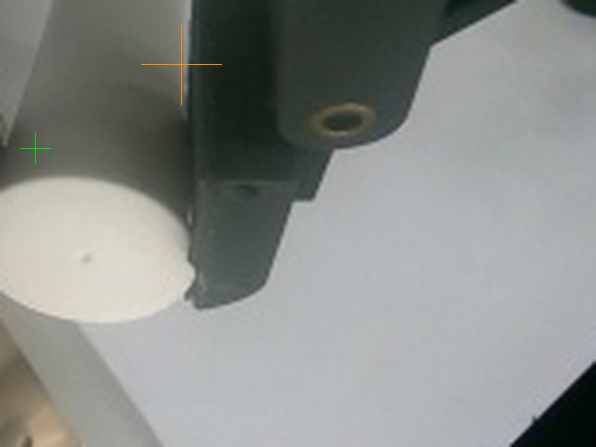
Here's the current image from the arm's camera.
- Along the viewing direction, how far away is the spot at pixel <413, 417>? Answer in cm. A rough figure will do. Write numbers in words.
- forty-eight centimetres
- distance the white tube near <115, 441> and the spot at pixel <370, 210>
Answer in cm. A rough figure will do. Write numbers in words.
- twenty-one centimetres
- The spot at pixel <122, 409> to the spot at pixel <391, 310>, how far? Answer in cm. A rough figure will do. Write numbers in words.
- twenty-six centimetres
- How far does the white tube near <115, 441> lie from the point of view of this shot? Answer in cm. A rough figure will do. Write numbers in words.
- fourteen centimetres
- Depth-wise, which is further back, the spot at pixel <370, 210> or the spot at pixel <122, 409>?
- the spot at pixel <370, 210>
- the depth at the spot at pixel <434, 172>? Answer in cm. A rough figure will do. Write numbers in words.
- thirty-four centimetres
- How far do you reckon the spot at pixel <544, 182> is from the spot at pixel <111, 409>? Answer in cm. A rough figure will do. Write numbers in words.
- twenty-nine centimetres
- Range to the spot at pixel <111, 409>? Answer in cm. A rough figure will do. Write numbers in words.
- fourteen centimetres
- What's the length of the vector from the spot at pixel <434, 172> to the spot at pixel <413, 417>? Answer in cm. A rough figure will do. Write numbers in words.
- twenty centimetres
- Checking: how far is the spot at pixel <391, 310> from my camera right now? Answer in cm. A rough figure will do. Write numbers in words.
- thirty-nine centimetres
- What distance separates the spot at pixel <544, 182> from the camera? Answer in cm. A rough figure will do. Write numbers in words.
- thirty-eight centimetres
